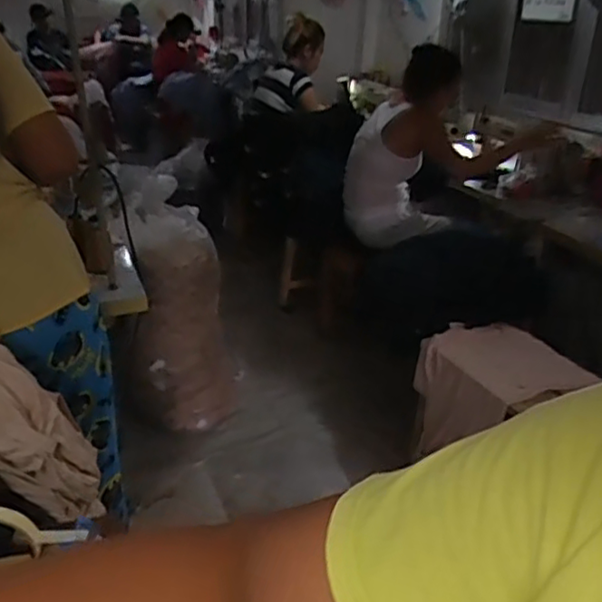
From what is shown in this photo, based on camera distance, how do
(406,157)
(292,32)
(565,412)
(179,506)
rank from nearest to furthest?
1. (565,412)
2. (179,506)
3. (406,157)
4. (292,32)

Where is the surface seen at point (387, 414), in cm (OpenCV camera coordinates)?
(29.3, 38.6, 211.9)

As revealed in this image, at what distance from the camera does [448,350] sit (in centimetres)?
161.8

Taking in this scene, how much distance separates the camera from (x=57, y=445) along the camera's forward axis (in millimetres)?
826

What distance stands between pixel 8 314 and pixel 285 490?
1.15m

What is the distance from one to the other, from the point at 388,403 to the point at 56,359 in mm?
1278

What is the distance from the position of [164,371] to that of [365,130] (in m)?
1.03

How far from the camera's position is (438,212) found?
2127 millimetres

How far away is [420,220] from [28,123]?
4.411 ft

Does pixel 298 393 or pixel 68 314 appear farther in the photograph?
pixel 298 393

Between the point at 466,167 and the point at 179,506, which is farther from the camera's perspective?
the point at 466,167

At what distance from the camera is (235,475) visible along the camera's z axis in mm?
1905

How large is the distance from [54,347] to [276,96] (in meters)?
1.91

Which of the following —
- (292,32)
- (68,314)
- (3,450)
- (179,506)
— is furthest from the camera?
(292,32)

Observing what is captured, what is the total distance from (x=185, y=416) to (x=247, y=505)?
1.210 ft

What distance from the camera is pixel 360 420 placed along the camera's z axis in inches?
84.31

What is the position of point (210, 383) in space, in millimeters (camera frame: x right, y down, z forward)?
(-285, 259, 1974)

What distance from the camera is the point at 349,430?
2.14 meters

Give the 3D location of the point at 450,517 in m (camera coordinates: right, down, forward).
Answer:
(0.057, 0.082, 0.237)

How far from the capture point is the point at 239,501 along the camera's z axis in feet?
6.16

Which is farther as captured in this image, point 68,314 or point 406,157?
point 406,157

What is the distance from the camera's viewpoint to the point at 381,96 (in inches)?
97.75

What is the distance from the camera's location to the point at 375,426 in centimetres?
212.6
